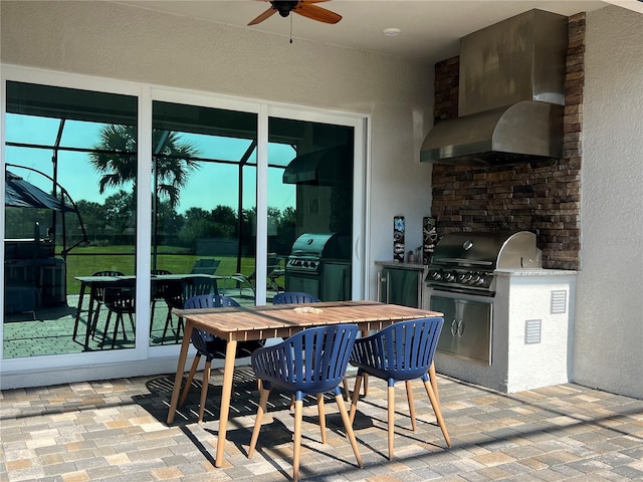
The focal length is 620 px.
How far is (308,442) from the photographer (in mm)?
3752

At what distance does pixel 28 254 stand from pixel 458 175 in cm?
421

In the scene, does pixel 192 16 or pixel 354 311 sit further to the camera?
pixel 192 16

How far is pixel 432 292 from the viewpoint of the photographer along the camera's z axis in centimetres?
582

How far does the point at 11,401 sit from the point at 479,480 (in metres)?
3.40

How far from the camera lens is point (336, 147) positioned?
6.46m

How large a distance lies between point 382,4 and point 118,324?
3.55 m

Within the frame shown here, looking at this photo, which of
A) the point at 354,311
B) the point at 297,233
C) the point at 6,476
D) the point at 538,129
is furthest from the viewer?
the point at 297,233

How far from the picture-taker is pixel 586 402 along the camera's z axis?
4820 mm

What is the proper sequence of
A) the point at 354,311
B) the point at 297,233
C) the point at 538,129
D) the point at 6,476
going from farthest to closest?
1. the point at 297,233
2. the point at 538,129
3. the point at 354,311
4. the point at 6,476

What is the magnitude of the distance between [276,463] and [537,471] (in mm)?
1433

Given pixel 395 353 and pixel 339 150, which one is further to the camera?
pixel 339 150

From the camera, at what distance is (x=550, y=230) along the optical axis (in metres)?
5.57

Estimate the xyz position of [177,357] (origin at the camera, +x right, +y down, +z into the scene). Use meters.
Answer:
(-1.32, 1.07, 5.64)

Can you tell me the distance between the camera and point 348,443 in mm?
3764

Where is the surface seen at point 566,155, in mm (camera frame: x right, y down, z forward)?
(2161, -759, 5457)

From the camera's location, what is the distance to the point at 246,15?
5.45 m

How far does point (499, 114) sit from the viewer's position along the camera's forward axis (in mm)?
5203

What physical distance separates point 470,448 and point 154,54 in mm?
4094

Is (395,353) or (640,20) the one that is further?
(640,20)

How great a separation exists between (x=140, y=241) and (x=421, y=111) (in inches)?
133

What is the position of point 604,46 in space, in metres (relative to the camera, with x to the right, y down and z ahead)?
(2.37, -1.63, 5.18)

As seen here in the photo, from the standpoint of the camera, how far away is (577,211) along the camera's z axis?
5363 millimetres
